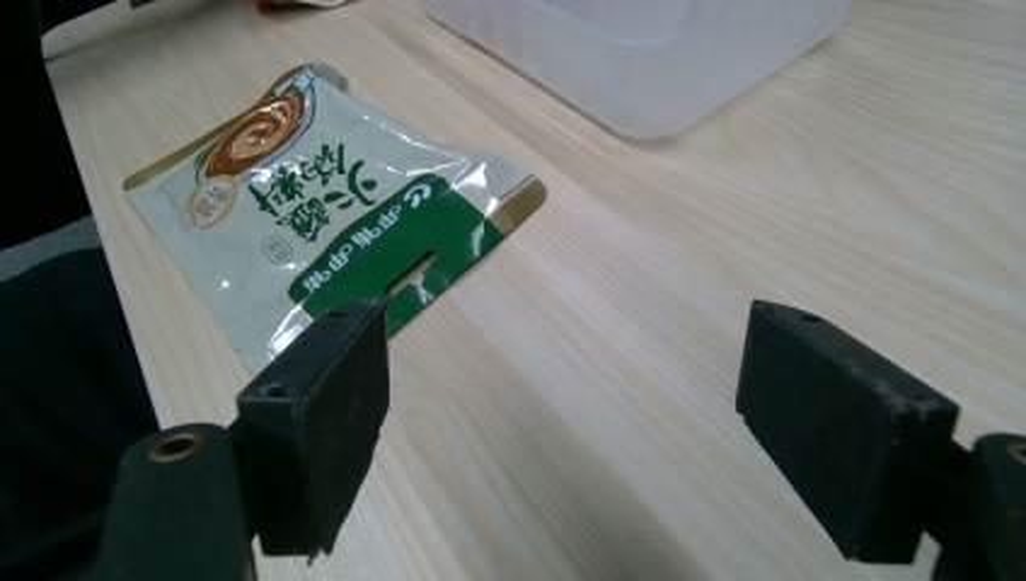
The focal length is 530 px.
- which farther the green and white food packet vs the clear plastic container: the green and white food packet
